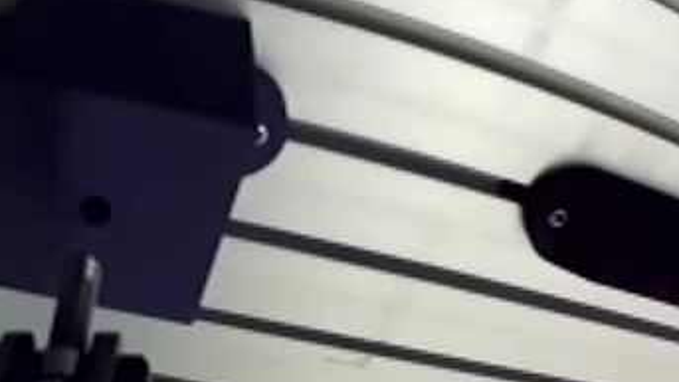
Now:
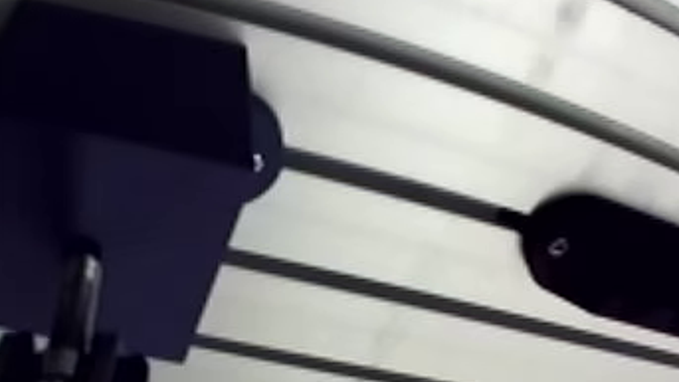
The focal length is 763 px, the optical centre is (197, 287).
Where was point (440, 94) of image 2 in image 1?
[438, 66]
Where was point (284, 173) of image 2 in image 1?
[288, 145]
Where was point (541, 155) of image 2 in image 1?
[539, 127]
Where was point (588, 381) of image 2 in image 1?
[593, 356]
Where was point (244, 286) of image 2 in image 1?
[248, 258]
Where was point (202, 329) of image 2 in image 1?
[206, 302]
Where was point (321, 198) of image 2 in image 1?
[325, 170]
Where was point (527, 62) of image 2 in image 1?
[523, 34]
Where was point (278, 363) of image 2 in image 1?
[285, 337]
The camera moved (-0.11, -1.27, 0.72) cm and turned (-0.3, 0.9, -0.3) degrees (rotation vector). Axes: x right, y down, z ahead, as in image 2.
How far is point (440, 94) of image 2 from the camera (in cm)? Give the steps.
In image 1: (438, 66)
Lens distortion: too large to triangulate
Estimated depth: about 24.1 cm
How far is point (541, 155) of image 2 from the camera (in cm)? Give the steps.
In image 1: (539, 127)
Lens distortion: too large to triangulate
Estimated depth: about 25.5 cm
